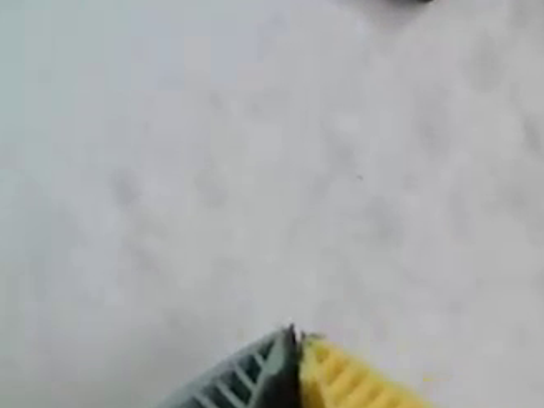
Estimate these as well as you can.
Prompt: Checking: how far is the table seen at (x=60, y=128) from my camera right now in inches? Roughly is fine.
Response: ~8 in

Prompt: I want to know how far point (x=38, y=58) is from the table seen at (x=60, y=128). In inches, please. Roughly is fine.
Response: ~1 in

Prompt: Tell me how far into the scene point (x=377, y=15) sits, measured from the camera. In inches, please. Roughly is fine.
Response: ~8 in

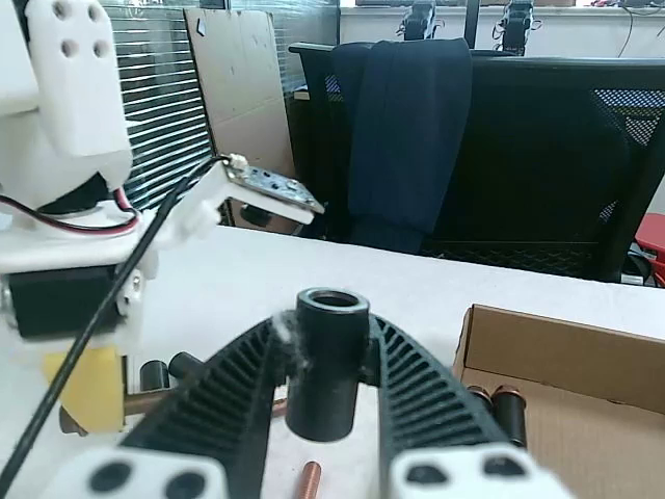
Prompt: Checking: how far is point (x=181, y=355) from my camera right now in inches? Roughly is fine.
Response: ~12 in

Prompt: I want to know how far point (x=390, y=200) is from the sleeve seen at (x=330, y=364). In inches, please. Roughly is fine.
Response: ~15 in

Prompt: Tell me how far into the scene point (x=614, y=382) sits, measured from the camera. In inches, please. Roughly is fine.
Response: ~11 in

